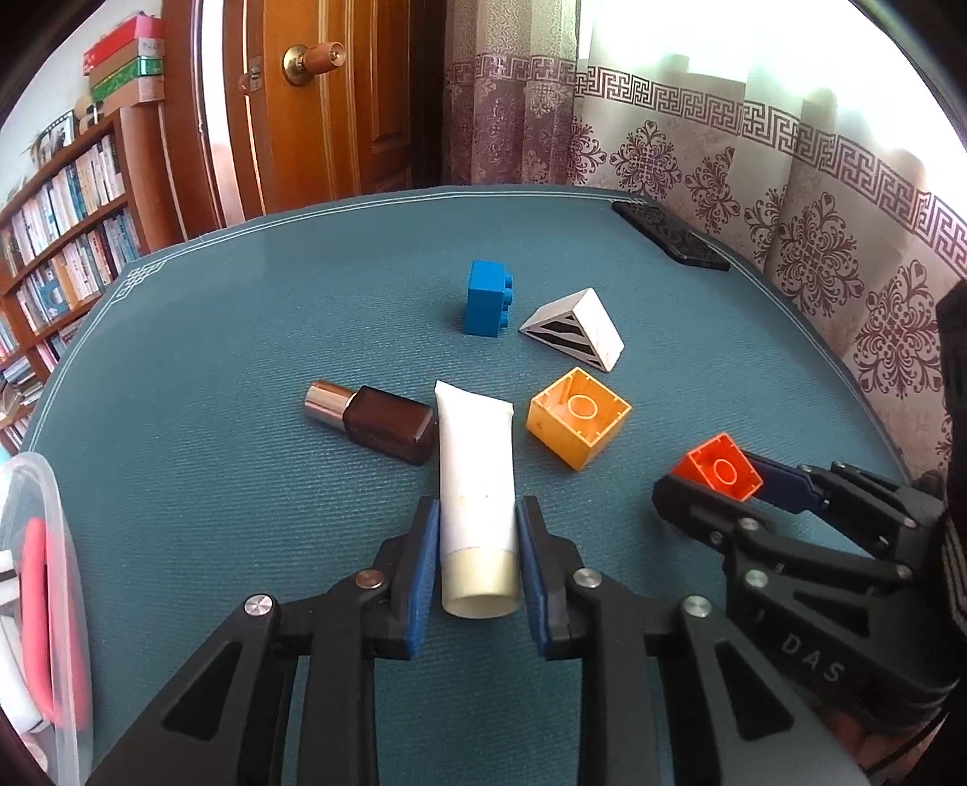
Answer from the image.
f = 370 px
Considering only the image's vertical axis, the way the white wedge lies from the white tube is up.
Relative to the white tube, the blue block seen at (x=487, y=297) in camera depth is farther.
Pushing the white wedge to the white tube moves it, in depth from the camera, closer
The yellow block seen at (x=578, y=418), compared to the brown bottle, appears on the right side in the image.
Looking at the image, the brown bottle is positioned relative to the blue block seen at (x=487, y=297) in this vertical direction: down.
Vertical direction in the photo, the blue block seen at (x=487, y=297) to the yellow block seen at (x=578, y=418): down.
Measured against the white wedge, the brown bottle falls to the left in the image.
